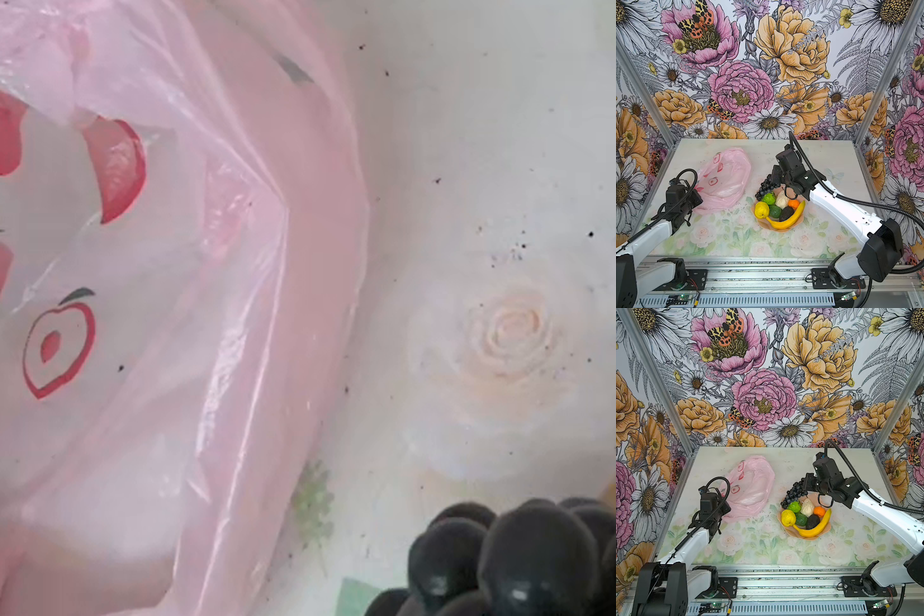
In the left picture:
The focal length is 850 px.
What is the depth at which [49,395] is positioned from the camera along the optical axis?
0.481 m

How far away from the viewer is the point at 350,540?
363mm

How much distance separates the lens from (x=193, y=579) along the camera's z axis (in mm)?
320

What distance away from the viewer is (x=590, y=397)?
0.321 metres

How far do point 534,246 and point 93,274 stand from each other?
0.248 m

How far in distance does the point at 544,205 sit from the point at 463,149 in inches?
1.98

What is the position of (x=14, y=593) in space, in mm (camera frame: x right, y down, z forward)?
(-135, 128, 456)

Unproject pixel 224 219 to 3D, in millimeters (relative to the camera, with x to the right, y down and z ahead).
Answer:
(-39, -41, 452)

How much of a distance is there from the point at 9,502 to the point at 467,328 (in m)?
0.257

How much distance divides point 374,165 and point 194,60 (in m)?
0.125

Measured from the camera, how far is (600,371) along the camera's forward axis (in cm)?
32.2

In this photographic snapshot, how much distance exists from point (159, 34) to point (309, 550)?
201 mm

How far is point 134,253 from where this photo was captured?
0.478 metres

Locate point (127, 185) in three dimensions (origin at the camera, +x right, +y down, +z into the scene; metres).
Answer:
(-0.093, -0.062, 0.496)

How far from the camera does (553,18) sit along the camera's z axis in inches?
14.87

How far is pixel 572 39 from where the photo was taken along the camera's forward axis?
14.55 inches

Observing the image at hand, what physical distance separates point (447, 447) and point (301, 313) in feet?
0.286

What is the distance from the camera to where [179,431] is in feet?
1.407
